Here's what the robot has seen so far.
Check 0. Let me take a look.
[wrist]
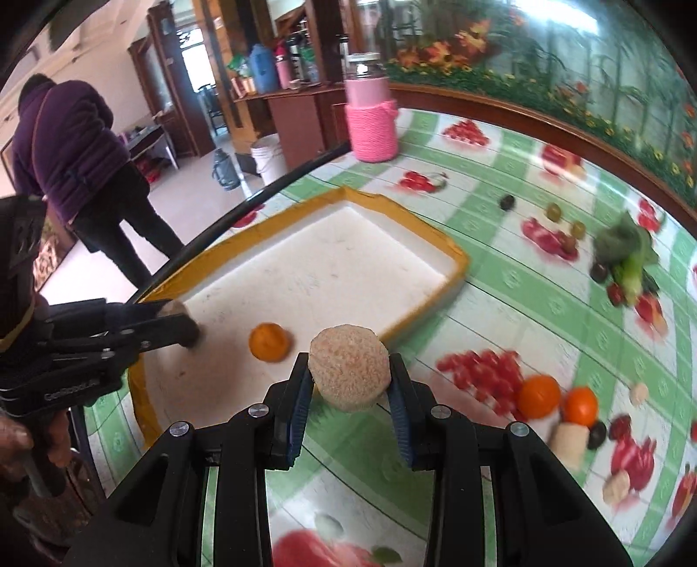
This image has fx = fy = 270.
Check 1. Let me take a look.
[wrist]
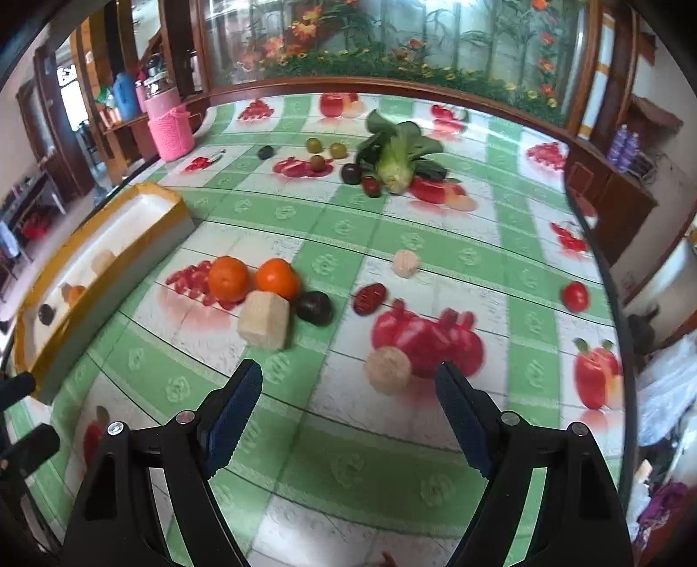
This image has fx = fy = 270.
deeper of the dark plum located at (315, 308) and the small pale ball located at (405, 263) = the small pale ball
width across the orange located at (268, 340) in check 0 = 4 centimetres
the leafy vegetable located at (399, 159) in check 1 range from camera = 28 centimetres
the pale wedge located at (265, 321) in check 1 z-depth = 16 centimetres
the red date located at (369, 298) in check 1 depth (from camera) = 19 centimetres
